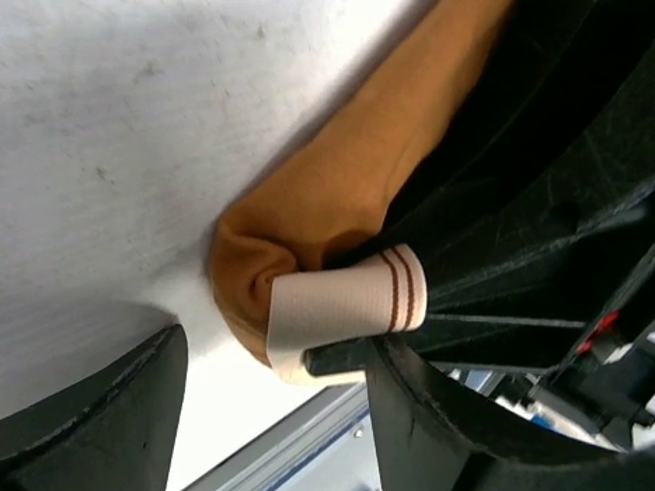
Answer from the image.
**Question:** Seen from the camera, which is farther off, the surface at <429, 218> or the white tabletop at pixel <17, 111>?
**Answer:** Farther: the surface at <429, 218>

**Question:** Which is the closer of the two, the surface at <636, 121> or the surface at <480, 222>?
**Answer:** The surface at <636, 121> is the nearer one.

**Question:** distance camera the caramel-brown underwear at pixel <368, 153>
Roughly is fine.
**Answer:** Roughly 14 cm from the viewpoint.

